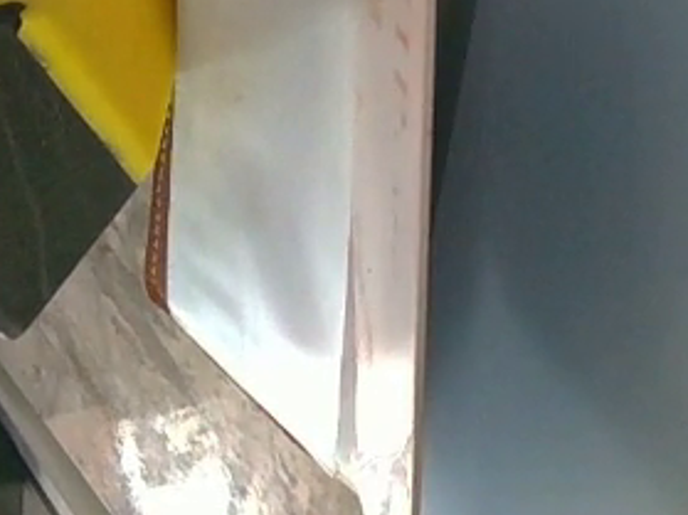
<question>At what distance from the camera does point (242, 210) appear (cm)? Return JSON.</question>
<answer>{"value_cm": 15.1}</answer>
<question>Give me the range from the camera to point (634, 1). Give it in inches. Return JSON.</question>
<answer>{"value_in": 3.6}</answer>
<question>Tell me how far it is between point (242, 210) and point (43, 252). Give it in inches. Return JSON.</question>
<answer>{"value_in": 1.2}</answer>
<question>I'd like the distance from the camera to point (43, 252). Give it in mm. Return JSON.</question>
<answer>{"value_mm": 151}</answer>
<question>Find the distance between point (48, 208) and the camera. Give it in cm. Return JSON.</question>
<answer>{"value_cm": 14.7}</answer>
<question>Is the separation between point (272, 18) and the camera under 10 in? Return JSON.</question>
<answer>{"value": true}</answer>
